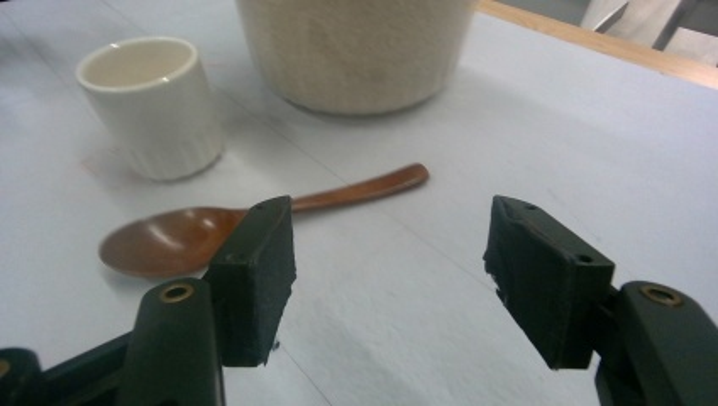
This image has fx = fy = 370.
Prompt: The cup at (156, 132): how long, in mm? No need to be exact.
Response: 87 mm

Prompt: how far is it the cup at (156, 132) to the spoon at (165, 246)
[mm] No need to be exact.
Response: 65 mm

